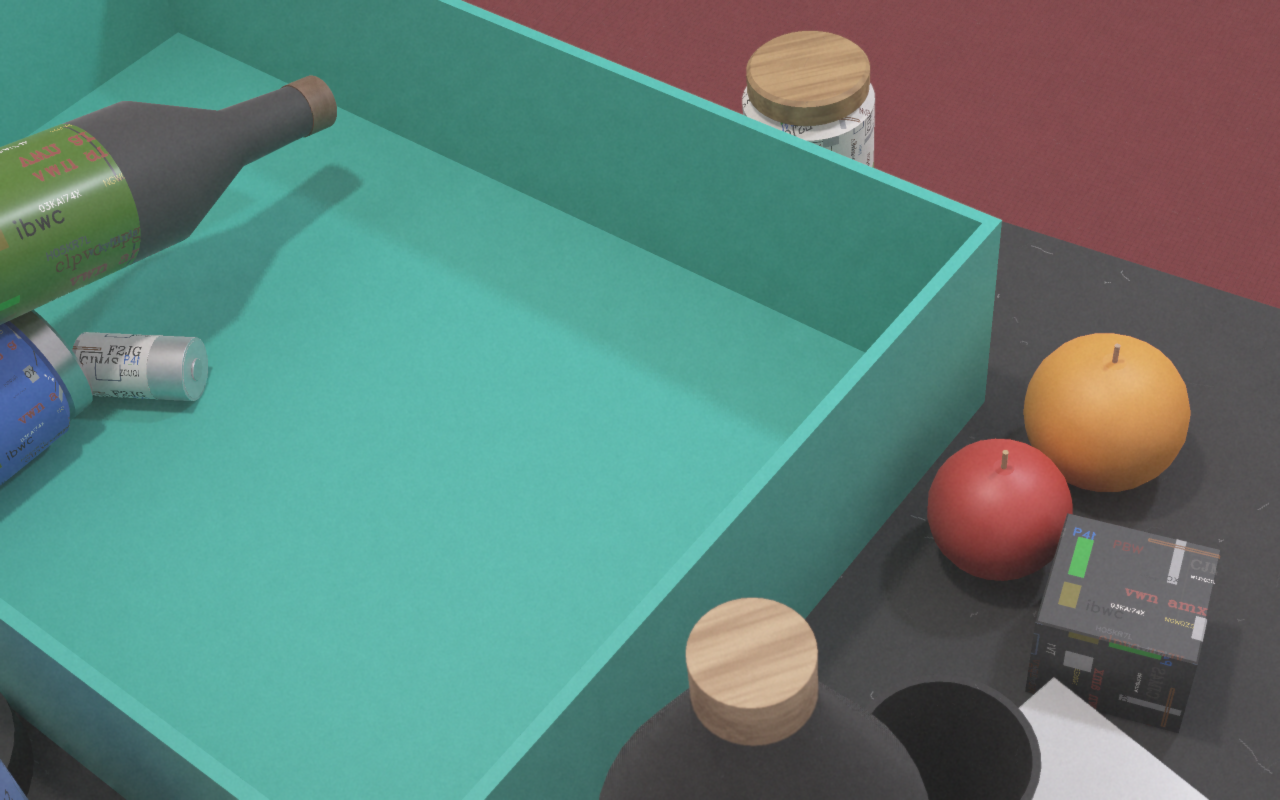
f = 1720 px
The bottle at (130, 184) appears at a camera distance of 82.7 cm.
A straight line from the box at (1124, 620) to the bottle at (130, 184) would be 50.0 cm long.
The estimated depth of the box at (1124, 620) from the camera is 69.4 cm.
